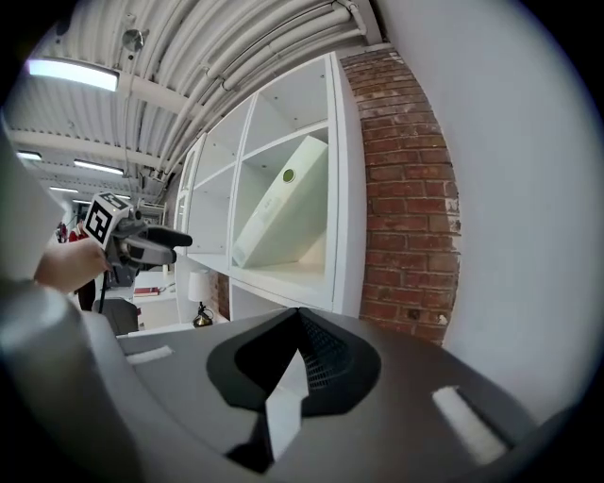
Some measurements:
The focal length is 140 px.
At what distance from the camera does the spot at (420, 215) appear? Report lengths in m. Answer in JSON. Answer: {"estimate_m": 0.367}
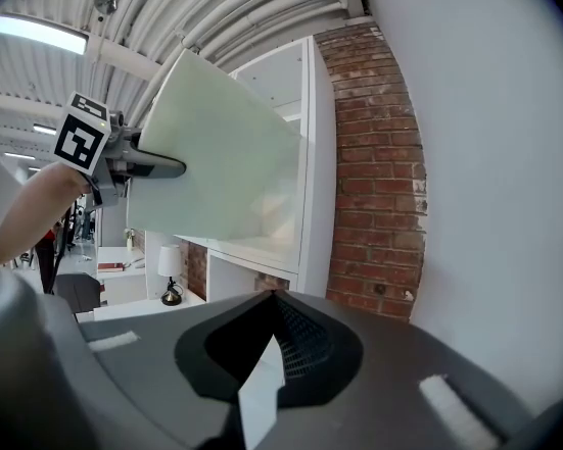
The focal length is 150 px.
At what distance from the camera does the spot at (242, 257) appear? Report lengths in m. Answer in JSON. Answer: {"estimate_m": 0.349}
